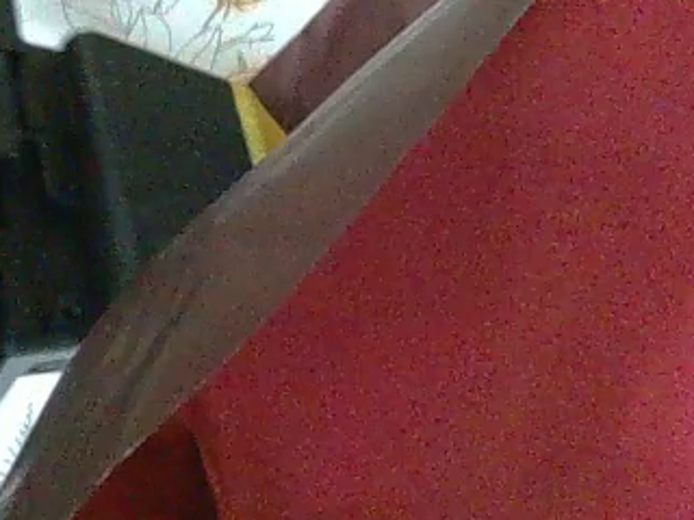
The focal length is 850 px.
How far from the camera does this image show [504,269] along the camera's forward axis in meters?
0.199

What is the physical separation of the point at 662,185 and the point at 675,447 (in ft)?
0.193

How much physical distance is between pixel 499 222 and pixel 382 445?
57mm

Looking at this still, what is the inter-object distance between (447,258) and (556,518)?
6.3cm

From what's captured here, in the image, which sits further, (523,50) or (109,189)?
(523,50)

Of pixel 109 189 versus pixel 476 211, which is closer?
pixel 109 189

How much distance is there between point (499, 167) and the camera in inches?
7.78

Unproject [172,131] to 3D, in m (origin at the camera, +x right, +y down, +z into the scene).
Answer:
(-0.035, -0.026, 0.168)

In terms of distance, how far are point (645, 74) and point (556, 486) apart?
0.310 feet

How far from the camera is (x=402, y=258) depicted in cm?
19.2

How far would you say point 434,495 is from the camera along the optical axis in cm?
19.2

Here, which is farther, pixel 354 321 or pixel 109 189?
pixel 354 321

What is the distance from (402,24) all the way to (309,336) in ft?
0.276

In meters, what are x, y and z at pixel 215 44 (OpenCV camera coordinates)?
(-0.037, -0.061, 0.237)

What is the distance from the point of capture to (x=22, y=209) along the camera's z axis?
0.498 ft

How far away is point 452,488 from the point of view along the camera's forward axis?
194 mm

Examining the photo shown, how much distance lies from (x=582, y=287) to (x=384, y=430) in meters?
0.056

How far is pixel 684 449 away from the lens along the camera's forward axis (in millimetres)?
199

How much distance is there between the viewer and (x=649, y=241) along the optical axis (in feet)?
0.663

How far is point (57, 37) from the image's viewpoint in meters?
0.249

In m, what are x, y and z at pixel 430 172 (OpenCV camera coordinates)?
(0.018, -0.020, 0.193)
